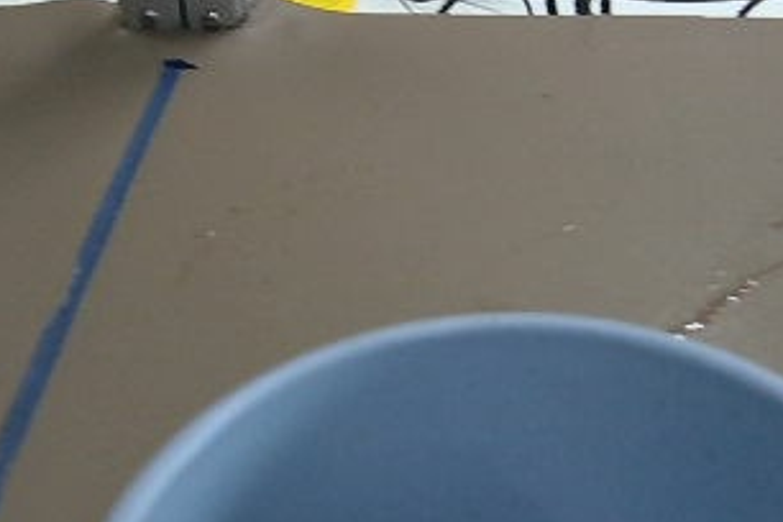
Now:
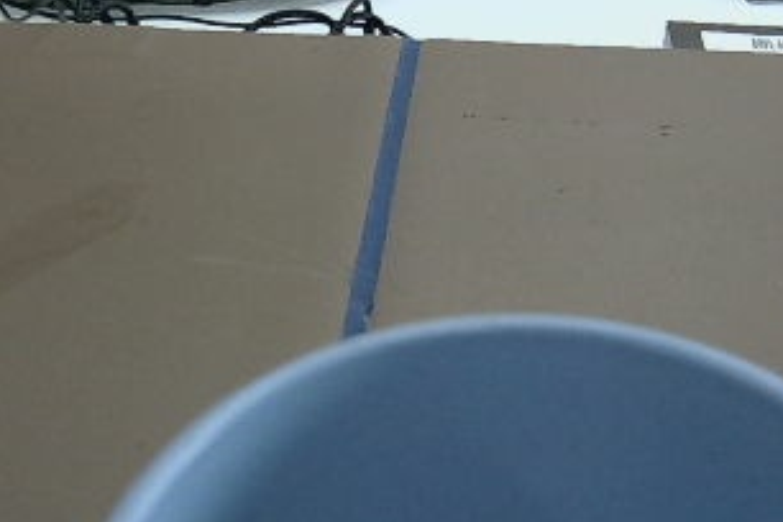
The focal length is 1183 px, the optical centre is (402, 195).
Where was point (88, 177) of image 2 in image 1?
[751, 183]
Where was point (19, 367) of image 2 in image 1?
out of view
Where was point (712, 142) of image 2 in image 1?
out of view
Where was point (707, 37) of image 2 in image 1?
out of view
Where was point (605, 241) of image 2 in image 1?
out of view
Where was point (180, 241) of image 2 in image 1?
out of view
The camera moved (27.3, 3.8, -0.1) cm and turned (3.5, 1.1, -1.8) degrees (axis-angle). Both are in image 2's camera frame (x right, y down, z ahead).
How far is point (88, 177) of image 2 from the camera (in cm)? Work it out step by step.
Match in image 1: (751, 183)
Lens distortion: small
Without the rotation = (751, 183) rotated by (-3.5, -1.1, 1.8) degrees = (726, 266)
Shift in x = 726 - 88 = 638 px
Pixels from centre = 726 - 402 = 324 px
Depth = (focal length * move right - pixels from centre * move ahead) / shift = (1183 * 27.3 - 324 * (-0.1)) / 638 = (32295.9 - (-32.4)) / 638 = 32328.3 / 638 = 50.7 cm
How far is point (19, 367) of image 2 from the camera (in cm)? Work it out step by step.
Match in image 1: out of view, so can't triangulate
Estimated depth ≈ 40.7 cm
